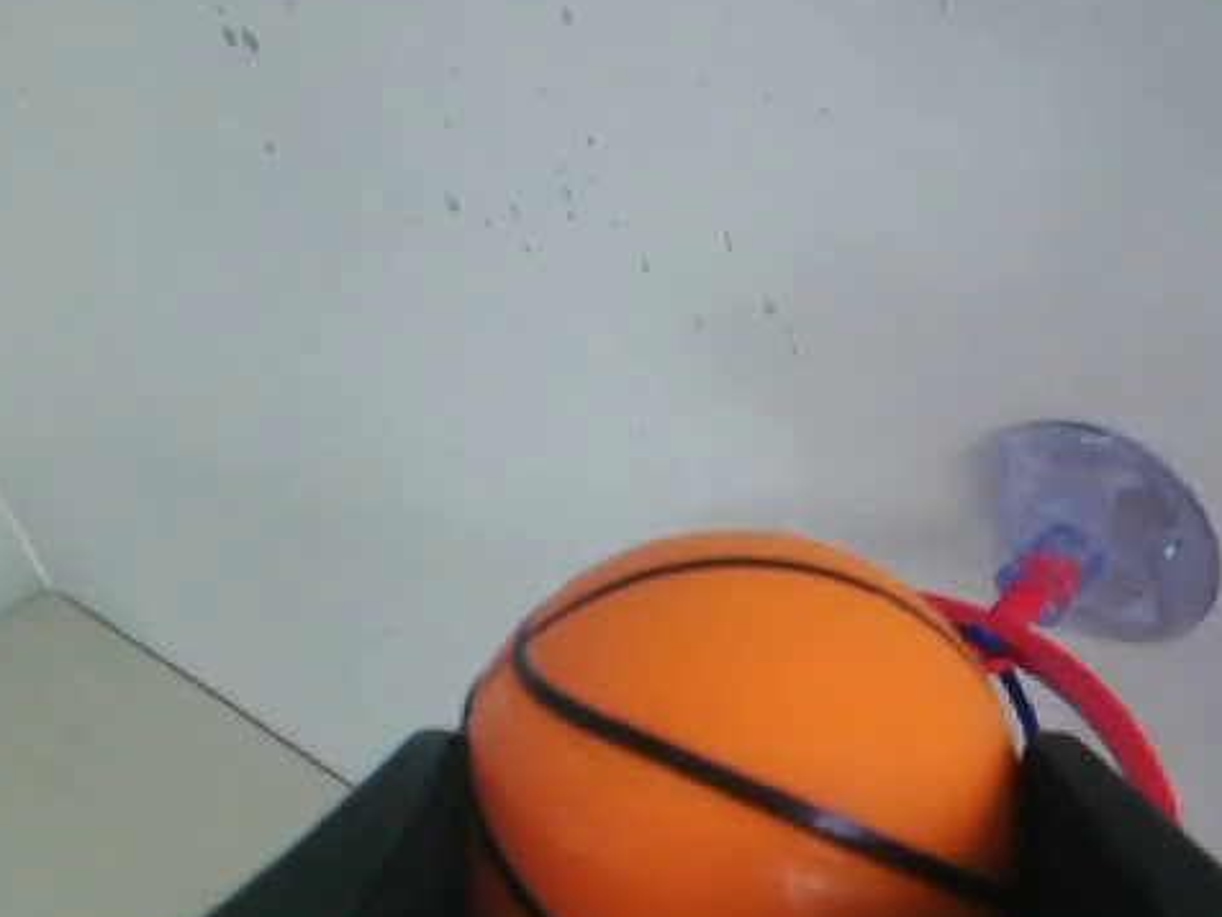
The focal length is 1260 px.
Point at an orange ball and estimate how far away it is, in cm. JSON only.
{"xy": [743, 756], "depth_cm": 9.9}
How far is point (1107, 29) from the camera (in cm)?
15.6
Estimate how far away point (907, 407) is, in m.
0.208
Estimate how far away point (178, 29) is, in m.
0.309
